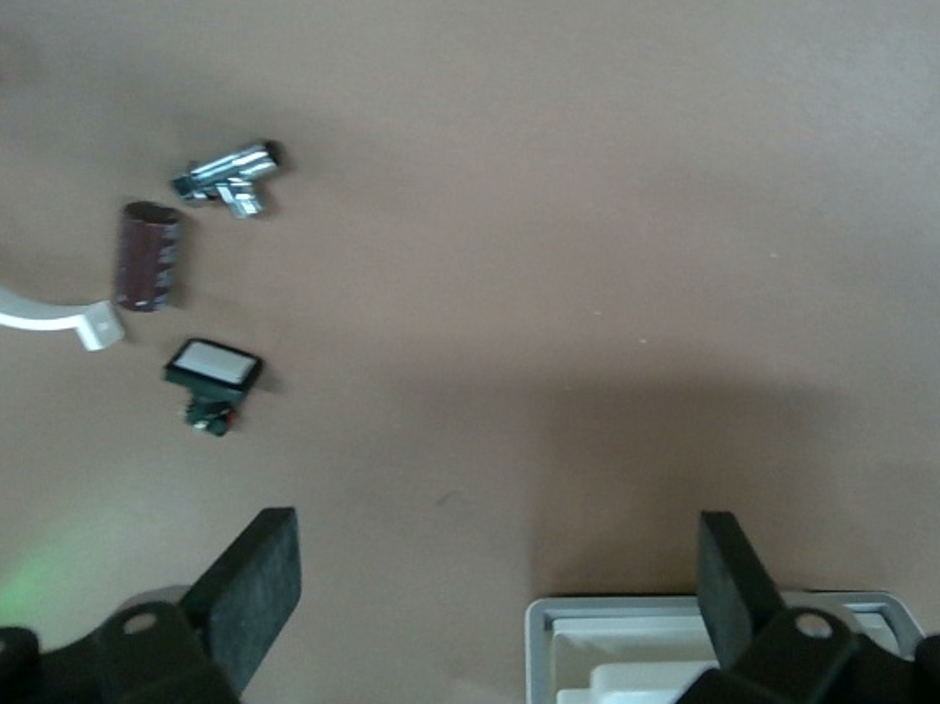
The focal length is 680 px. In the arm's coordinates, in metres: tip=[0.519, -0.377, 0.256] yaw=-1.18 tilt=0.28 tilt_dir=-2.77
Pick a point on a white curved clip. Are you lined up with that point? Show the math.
White curved clip: pixel (0, 306)
Going straight down, the gripper lands at: (524, 240)
Offset right in the image ≈ -0.324 m
Offset up in the image ≈ -0.034 m
Image right, in the arm's axes = (cos(yaw), sin(yaw)) = (cos(-1.18), sin(-1.18)) = (0.381, -0.925)
Image up, in the arm's axes = (-sin(yaw), cos(yaw)) = (0.925, 0.381)
Move = offset right × image right + offset up × image up = -0.324 × (0.381, -0.925) + (-0.034) × (0.925, 0.381) = (-0.155, 0.287) m
Target = tip + move = (0.519, -0.377) + (-0.155, 0.287) = (0.364, -0.090) m
Length of the move = √((-0.155)² + 0.287²) = 0.326 m
Lined up (within 0.02 m)? 0.326 ≥ 0.02, so no
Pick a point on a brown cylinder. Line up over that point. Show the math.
Brown cylinder: pixel (147, 224)
Going straight down, the gripper lands at: (524, 240)
Offset right in the image ≈ -0.215 m
Offset up in the image ≈ 0.019 m
Image right, in the arm's axes = (cos(yaw), sin(yaw)) = (cos(-1.18), sin(-1.18)) = (0.381, -0.925)
Image up, in the arm's axes = (-sin(yaw), cos(yaw)) = (0.925, 0.381)
Move = offset right × image right + offset up × image up = -0.215 × (0.381, -0.925) + 0.019 × (0.925, 0.381) = (-0.064, 0.206) m
Target = tip + move = (0.519, -0.377) + (-0.064, 0.206) = (0.455, -0.171) m
Length of the move = √((-0.064)² + 0.206²) = 0.216 m
Already lined up (within 0.02 m)? 0.216 ≥ 0.02, so no
